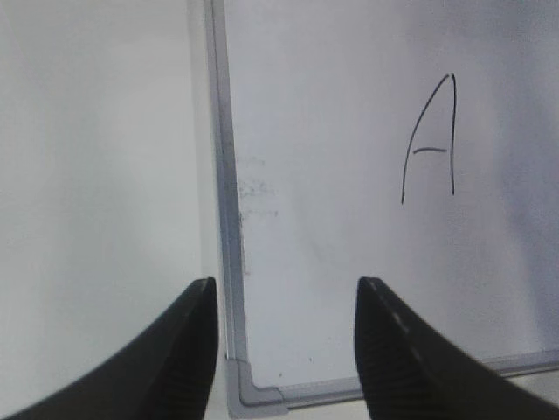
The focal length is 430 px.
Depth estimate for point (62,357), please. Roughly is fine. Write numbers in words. Thirty-three centimetres
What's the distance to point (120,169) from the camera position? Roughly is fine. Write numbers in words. Thirty-six centimetres
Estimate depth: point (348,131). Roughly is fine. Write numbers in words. Forty centimetres
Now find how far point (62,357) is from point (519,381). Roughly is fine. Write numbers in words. Thirty-nine centimetres
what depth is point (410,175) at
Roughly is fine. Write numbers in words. Forty centimetres
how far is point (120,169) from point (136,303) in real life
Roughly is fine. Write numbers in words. Eleven centimetres
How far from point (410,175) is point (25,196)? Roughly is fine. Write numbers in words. Thirty-three centimetres
